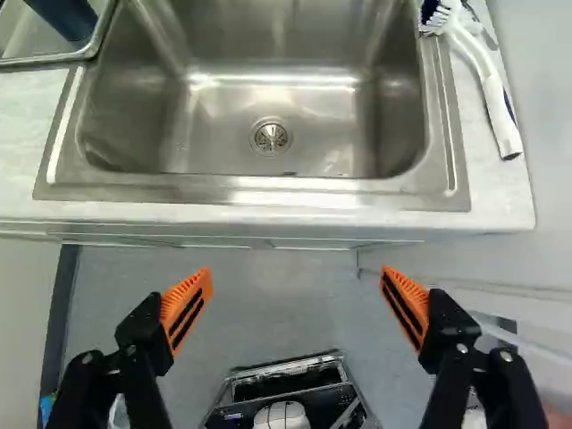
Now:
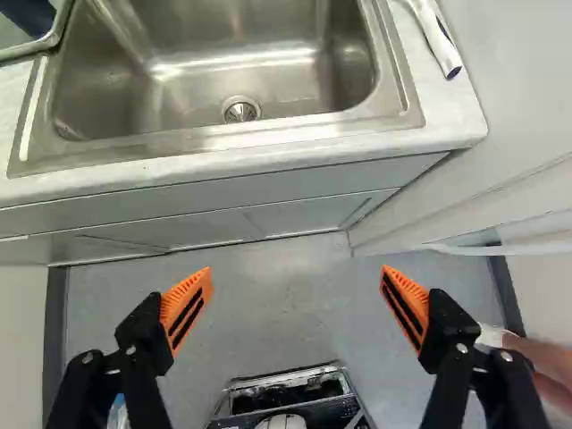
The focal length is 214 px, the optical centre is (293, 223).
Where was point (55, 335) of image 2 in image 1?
[63, 308]
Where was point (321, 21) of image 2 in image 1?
[370, 51]
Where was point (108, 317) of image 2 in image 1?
[114, 298]
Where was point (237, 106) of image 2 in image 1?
[269, 127]
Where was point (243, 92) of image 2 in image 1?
[277, 113]
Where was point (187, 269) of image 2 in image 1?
[194, 264]
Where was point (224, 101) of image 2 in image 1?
[257, 120]
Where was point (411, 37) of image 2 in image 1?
[471, 103]
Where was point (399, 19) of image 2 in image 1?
[461, 80]
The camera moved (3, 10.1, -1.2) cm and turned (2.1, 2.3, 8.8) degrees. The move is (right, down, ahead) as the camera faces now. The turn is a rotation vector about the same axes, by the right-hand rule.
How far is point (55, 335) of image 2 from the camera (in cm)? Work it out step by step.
Same point in image 1: (63, 308)
Lens distortion: too large to triangulate
Depth ≈ 102.7 cm
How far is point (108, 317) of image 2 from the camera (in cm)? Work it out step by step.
Same point in image 1: (114, 298)
Lens distortion: small
Corrected for the turn = (114, 298) rotated by (-2.1, -2.3, -8.8) degrees = (111, 338)
Parallax in y = 338 - 317 = 21 px
Pixels from centre = 338 - 223 = 115 px
Depth = (focal length · move down - pixels from centre · move ahead) / parallax = (214 · 10.1 - 115 · (-1.2)) / 21 = (2161.4 - (-138)) / 21 = 2299.4 / 21 = 109.5 cm
